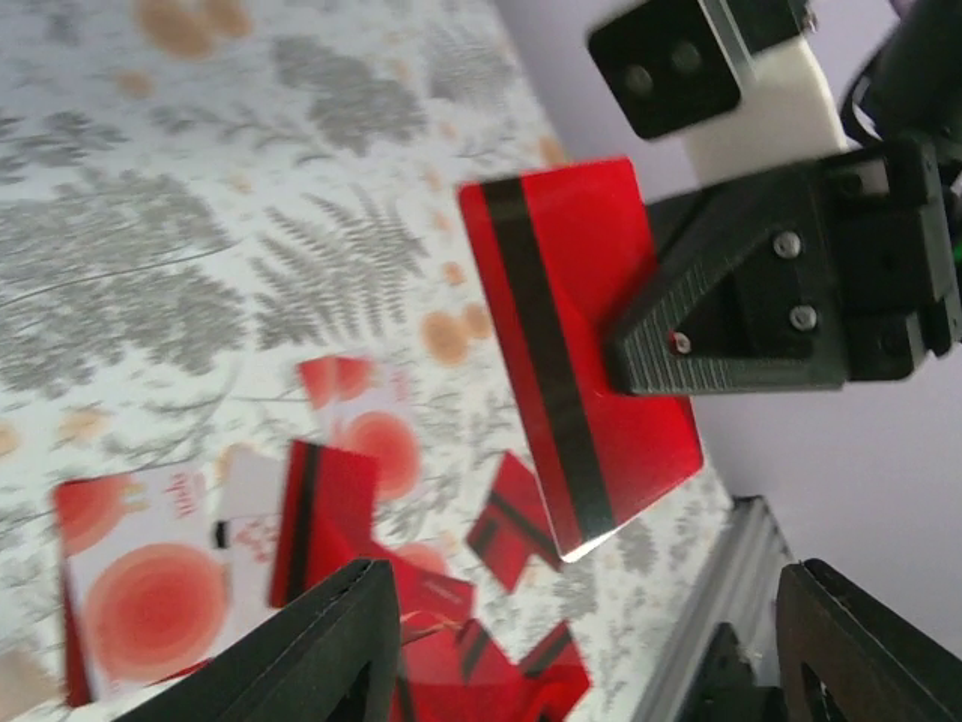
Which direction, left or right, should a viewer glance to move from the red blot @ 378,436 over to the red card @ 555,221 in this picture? right
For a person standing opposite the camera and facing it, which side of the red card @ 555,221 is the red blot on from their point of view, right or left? right
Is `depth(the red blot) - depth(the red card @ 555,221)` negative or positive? positive
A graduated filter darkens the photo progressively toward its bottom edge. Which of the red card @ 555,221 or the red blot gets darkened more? the red blot
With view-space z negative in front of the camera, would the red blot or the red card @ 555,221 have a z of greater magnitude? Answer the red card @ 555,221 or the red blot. the red blot
